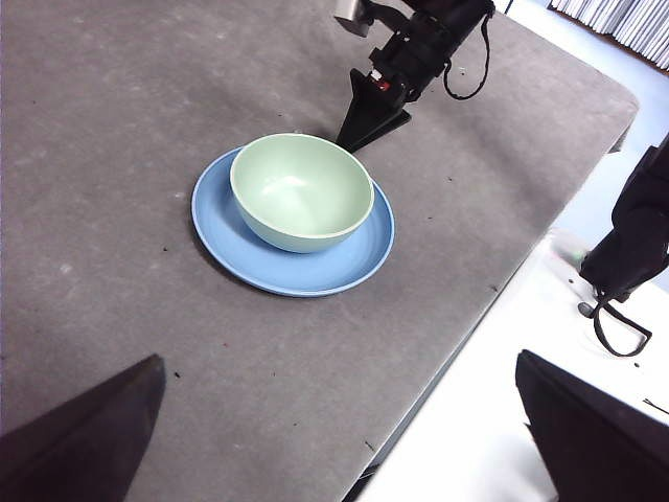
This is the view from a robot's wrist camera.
Prompt: Depth check: which is nearer the camera, the spot at x=222, y=414 or the spot at x=499, y=318?
Response: The spot at x=222, y=414

Prompt: Tell me how far into the scene the spot at x=436, y=454 sits, measured from the camera. Roughly is fine.
Response: Around 38 cm

Prompt: distance camera the spot at x=333, y=157
Roughly is fine.
Response: Around 49 cm

Prompt: Compare the spot at x=16, y=294 with the spot at x=333, y=252: which one is closer to the camera?
Response: The spot at x=16, y=294

Prompt: Depth estimate for the spot at x=145, y=268, please. Roughly is fine.
Response: Around 42 cm

Prompt: How much distance lies between the spot at x=222, y=414 and the spot at x=333, y=157, point to point? Roughly is fine.
Response: Around 27 cm

